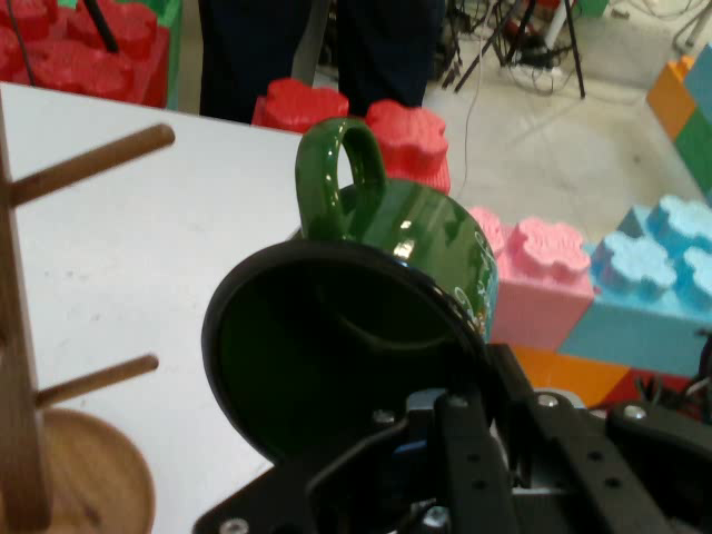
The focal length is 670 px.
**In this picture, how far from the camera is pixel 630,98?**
It's about 2.76 m away.

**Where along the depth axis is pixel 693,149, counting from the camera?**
The camera is 2.46 m from pixel 693,149.

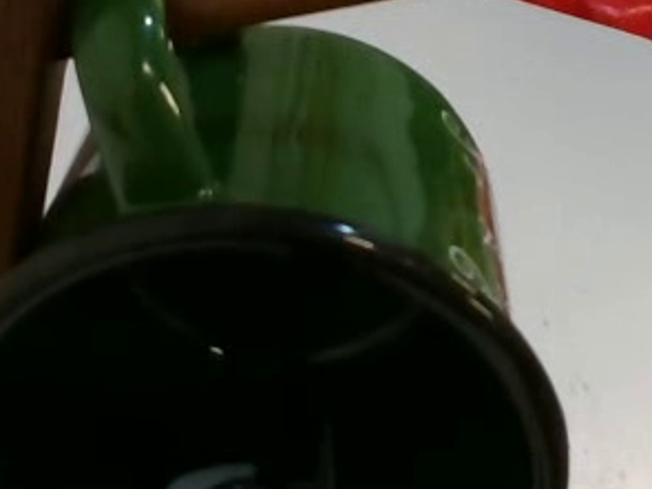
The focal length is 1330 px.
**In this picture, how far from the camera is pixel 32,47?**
It's about 0.18 m away.

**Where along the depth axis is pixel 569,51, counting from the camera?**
The camera is 0.72 m from pixel 569,51.

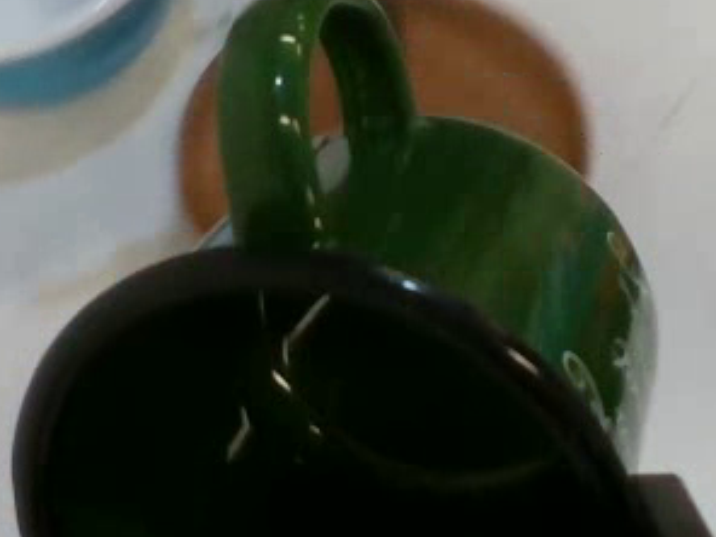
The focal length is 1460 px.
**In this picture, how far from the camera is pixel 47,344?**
It's about 0.52 m away.

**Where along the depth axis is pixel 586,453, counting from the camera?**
The camera is 0.16 m from pixel 586,453.

